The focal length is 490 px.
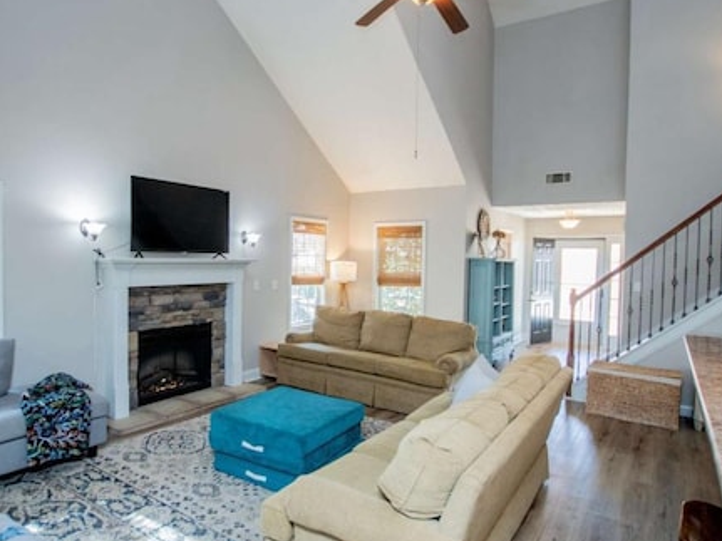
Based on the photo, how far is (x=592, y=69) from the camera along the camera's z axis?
734cm

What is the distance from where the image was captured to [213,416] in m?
3.53

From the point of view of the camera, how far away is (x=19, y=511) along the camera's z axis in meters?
2.85

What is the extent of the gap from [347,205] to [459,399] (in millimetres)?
5220

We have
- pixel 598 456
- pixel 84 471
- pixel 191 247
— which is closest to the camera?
pixel 84 471

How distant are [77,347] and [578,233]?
8.63 m

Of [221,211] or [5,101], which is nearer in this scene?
[5,101]

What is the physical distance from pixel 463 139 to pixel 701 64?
2.71 m

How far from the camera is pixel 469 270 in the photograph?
721 cm

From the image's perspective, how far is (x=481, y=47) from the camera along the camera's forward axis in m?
7.45

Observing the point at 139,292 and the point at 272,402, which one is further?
the point at 139,292

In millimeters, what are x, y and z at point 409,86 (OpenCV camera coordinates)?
(540, -2131, 5821)

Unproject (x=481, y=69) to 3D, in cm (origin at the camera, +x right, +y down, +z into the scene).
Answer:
(174, -295, 748)

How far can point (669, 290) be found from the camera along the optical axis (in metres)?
6.31

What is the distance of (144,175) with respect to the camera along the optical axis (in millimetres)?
4929

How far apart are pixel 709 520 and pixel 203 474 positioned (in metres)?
2.93

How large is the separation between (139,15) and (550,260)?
817 cm

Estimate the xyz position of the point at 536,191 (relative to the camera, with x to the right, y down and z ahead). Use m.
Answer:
(2.63, -1.19, 7.76)

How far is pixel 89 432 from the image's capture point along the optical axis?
11.8 feet

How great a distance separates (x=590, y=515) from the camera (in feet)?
10.6

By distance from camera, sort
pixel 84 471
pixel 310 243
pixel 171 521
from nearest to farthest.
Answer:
pixel 171 521, pixel 84 471, pixel 310 243

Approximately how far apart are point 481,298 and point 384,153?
249 centimetres

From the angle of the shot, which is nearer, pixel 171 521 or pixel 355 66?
pixel 171 521
